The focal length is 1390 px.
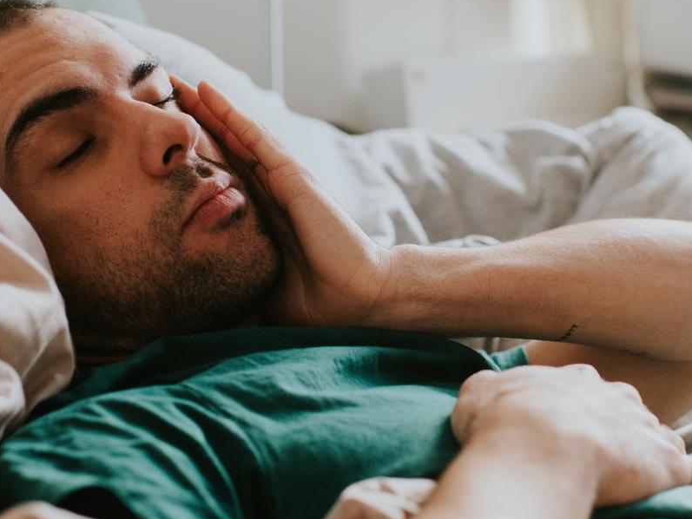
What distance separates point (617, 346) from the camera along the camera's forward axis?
1.11 meters

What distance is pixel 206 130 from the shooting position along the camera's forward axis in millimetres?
1147

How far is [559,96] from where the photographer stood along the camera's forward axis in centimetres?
249

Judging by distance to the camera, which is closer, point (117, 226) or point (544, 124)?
point (117, 226)

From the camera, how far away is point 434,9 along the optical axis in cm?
253

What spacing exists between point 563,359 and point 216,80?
532 mm

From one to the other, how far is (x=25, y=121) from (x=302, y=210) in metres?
0.22

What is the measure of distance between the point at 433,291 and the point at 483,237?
306 mm

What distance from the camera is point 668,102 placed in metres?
2.19

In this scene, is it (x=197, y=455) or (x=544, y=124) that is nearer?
(x=197, y=455)

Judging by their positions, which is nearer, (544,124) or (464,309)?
(464,309)

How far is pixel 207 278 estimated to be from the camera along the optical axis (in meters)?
1.05

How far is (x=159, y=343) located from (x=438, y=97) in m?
1.49

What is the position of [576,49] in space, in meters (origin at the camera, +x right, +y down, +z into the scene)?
(0.43, -0.39, 2.56)

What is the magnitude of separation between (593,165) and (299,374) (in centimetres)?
76

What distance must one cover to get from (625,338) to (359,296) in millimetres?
219

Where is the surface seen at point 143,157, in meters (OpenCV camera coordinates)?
(-0.15, -0.08, 1.05)

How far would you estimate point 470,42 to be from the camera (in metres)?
2.57

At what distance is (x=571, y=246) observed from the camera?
111 cm

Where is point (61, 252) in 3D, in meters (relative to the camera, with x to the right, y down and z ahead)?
(-0.21, -0.01, 1.05)

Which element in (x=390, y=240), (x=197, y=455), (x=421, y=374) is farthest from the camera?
(x=390, y=240)

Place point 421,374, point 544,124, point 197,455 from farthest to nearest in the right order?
point 544,124, point 421,374, point 197,455

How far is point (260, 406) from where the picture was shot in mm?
839
